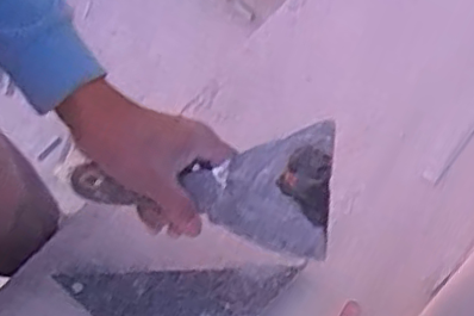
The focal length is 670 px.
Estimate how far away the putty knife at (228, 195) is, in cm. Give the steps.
Edges: (71, 185), (334, 138)
Physical size across the line of sight ~ 20.8 cm
Size in the image = sqrt((334 - 71)**2 + (185 - 138)**2) = 267 px
Depth = focal length * physical size / size in the image = 670 * 20.8 / 267 = 52.2 cm
